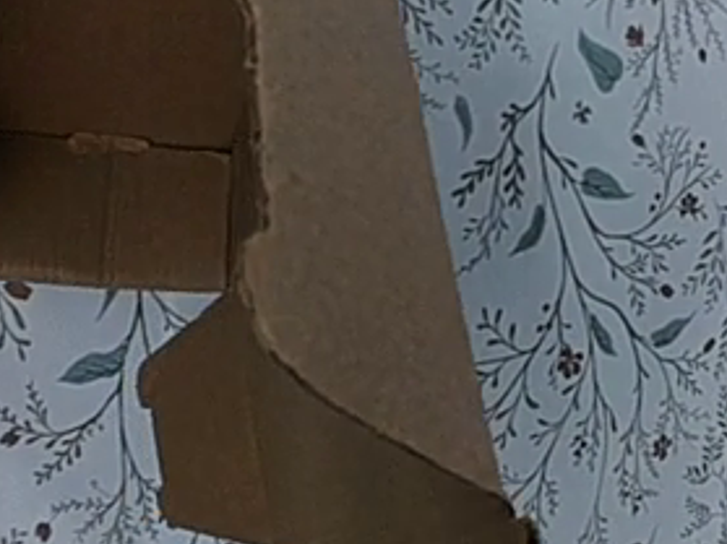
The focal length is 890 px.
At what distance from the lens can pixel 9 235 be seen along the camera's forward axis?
0.953 feet

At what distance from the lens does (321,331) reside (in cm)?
11.1

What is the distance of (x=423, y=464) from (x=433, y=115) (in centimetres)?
29.0

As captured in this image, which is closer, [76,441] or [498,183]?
[76,441]

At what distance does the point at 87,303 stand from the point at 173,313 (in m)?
0.036

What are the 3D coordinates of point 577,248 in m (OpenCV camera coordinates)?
(0.104, -0.011, 0.425)

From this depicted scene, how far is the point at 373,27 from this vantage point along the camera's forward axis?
0.136 meters

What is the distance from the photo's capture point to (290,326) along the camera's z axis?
0.109 meters

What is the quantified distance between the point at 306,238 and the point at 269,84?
23 millimetres

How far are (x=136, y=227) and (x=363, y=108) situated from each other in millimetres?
193

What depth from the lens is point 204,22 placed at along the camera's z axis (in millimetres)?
249

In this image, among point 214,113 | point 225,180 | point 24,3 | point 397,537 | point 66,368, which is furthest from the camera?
point 66,368

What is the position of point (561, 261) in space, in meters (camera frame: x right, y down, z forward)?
(0.096, -0.005, 0.423)

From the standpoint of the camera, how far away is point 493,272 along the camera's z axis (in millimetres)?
410

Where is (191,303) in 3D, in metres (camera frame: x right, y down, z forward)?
(-0.070, 0.013, 0.359)

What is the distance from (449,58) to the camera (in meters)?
0.379

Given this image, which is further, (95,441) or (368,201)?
(95,441)

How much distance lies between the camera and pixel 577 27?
0.399m

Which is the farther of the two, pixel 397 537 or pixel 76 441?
pixel 76 441

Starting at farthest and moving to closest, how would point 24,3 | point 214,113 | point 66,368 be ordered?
point 66,368 → point 214,113 → point 24,3

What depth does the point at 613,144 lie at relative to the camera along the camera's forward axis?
1.377 feet

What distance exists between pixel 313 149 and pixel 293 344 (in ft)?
0.092

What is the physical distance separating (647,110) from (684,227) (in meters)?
0.068
